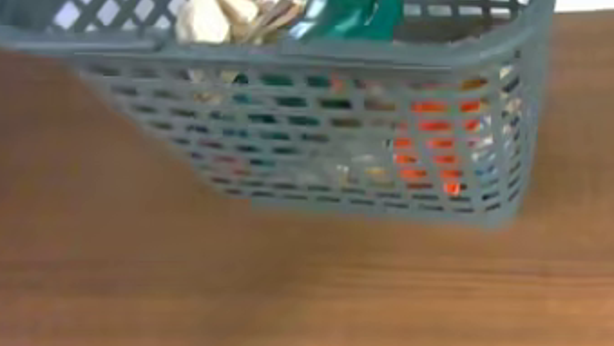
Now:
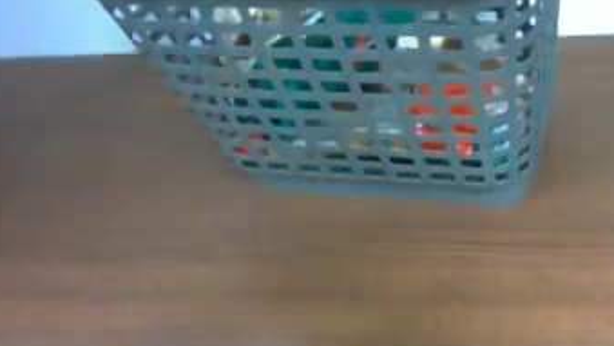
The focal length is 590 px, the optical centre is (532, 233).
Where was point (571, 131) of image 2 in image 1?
[564, 134]
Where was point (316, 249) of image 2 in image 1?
[308, 277]
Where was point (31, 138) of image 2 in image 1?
[6, 144]
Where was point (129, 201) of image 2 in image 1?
[116, 221]
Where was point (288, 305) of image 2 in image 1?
[285, 341]
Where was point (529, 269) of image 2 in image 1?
[522, 300]
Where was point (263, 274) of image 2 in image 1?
[258, 306]
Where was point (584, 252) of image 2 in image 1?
[576, 281]
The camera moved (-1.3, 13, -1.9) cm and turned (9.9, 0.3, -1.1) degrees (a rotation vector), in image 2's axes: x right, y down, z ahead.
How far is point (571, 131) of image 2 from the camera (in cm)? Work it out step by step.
In image 1: (564, 134)
Lens distortion: small
Corrected for the turn = (564, 134) rotated by (-9.9, -0.3, 1.1) degrees = (561, 237)
Shift in y = 237 - 131 = 106 px
Pixels from centre = 237 - 233 = 4 px
Depth = (focal length × move down - pixels from centre × move ahead) / shift = (590 × 13 - 4 × (-1.9)) / 106 = (7670 - (-7.6)) / 106 = 7677.6 / 106 = 72.4 cm
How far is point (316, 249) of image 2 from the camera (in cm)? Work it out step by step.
In image 1: (308, 277)
Lens distortion: small
Corrected for the turn = (308, 277) rotated by (-9.9, -0.3, 1.1) degrees = (296, 378)
Shift in y = 378 - 249 = 129 px
Pixels from centre = 378 - 233 = 145 px
Depth = (focal length × move down - pixels from centre × move ahead) / shift = (590 × 13 - 145 × (-1.9)) / 129 = (7670 - (-275.5)) / 129 = 7945.5 / 129 = 61.6 cm
